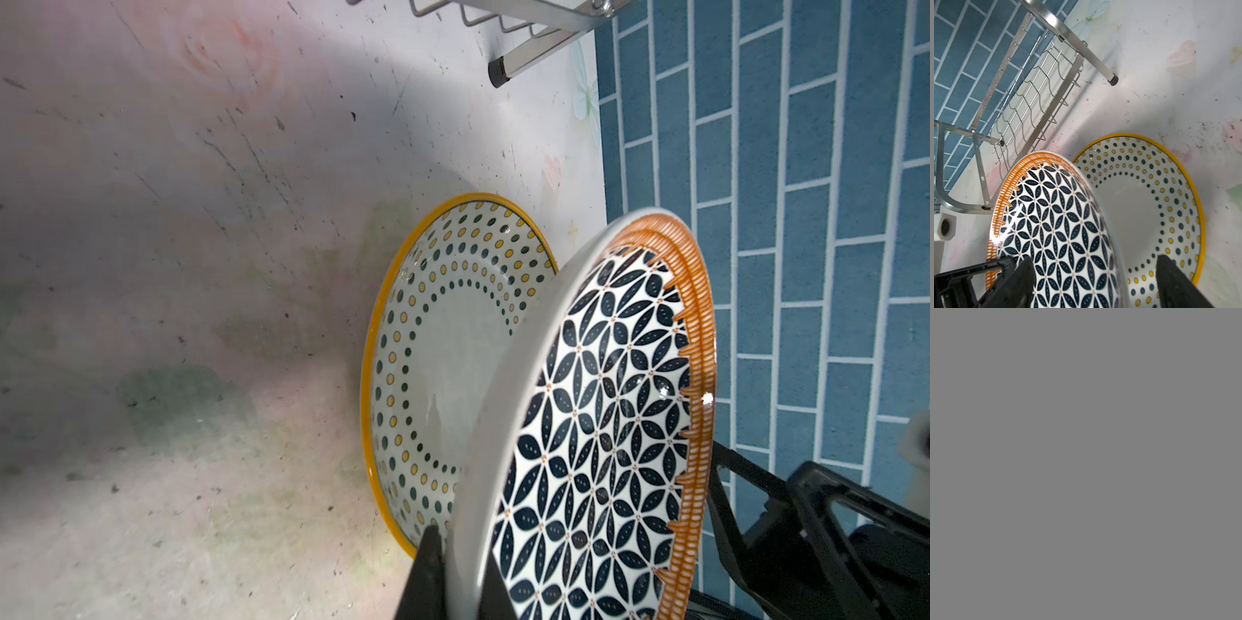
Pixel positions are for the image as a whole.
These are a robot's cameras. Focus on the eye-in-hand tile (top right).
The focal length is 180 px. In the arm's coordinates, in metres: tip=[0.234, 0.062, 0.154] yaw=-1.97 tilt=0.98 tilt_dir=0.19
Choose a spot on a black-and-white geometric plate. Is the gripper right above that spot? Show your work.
Black-and-white geometric plate: at (1059, 229)
Going straight down, the gripper lands at: (1174, 241)
Offset right in the image: about -0.100 m
Offset up in the image: about 0.010 m
Image right, in the arm's axes = (cos(yaw), sin(yaw)) = (cos(-1.97), sin(-1.97)) = (-0.389, -0.921)
Image up, in the arm's axes = (-sin(yaw), cos(yaw)) = (0.921, -0.389)
Move = offset right * image right + offset up * image up = -0.100 * (-0.389, -0.921) + 0.010 * (0.921, -0.389) = (0.048, 0.088) m
New position = tip + move = (0.234, 0.062) + (0.048, 0.088) = (0.282, 0.150) m
Length of the move = sqrt(0.048^2 + 0.088^2) = 0.100 m
Lined up (within 0.02 m)? 0.100 >= 0.02, so no
